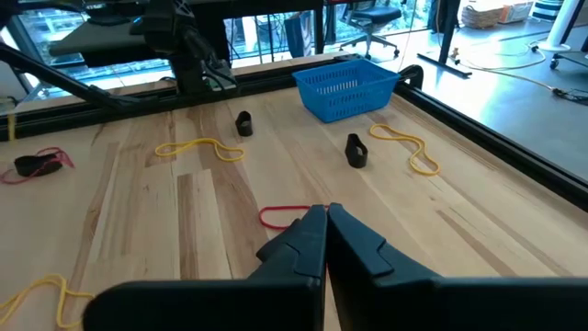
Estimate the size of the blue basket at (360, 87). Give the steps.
Physical size: about 16.3 cm
Edge pixels: (302, 99), (399, 77)
Size in pixels = sqrt((399 - 302)^2 + (99 - 77)^2) = 99 px
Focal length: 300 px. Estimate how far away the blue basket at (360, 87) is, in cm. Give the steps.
Depth = focal length * physical size / size in pixels = 300 * 16.3 / 99 = 49.4 cm
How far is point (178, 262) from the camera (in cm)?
28.6
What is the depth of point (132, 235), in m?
0.32
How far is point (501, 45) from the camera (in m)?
3.42
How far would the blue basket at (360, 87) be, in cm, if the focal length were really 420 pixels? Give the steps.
Depth = focal length * physical size / size in pixels = 420 * 16.3 / 99 = 69.2 cm
